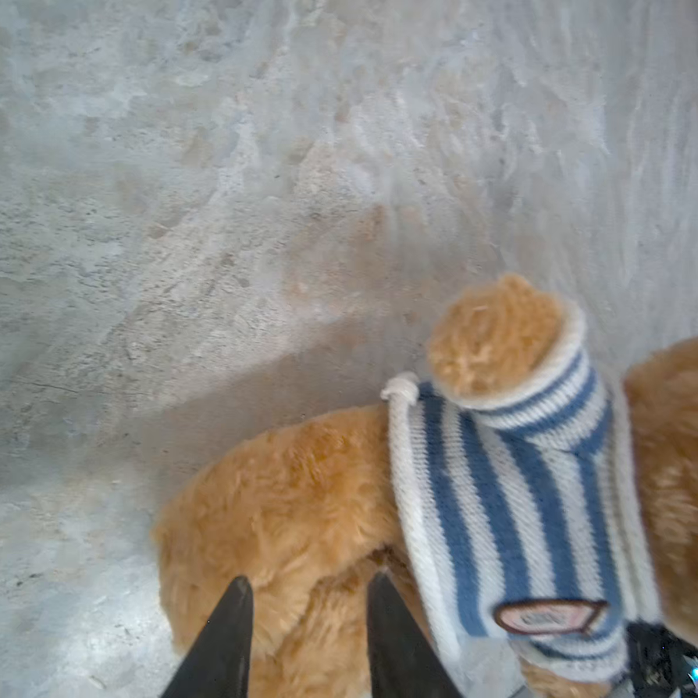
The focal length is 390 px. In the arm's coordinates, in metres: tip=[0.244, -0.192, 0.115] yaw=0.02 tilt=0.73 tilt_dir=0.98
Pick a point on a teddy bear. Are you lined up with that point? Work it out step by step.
Teddy bear: at (558, 505)
Where the gripper would land if lowered straight down: (241, 541)
Error right in the image ≈ 0.090 m
Error up in the image ≈ 0.013 m
Image right, in the arm's axes = (cos(yaw), sin(yaw)) = (cos(0.02), sin(0.02)) = (1.000, 0.020)
Image up, in the arm's axes = (-sin(yaw), cos(yaw)) = (-0.020, 1.000)
Move = error right × image right + error up × image up = 0.090 × (1.000, 0.020) + 0.013 × (-0.020, 1.000) = (0.090, 0.015) m
Goal = tip + move = (0.244, -0.192) + (0.090, 0.015) = (0.334, -0.177) m
Length of the move = √(0.090² + 0.015²) = 0.091 m
Lined up (within 0.02 m)? 0.091 ≥ 0.02, so no
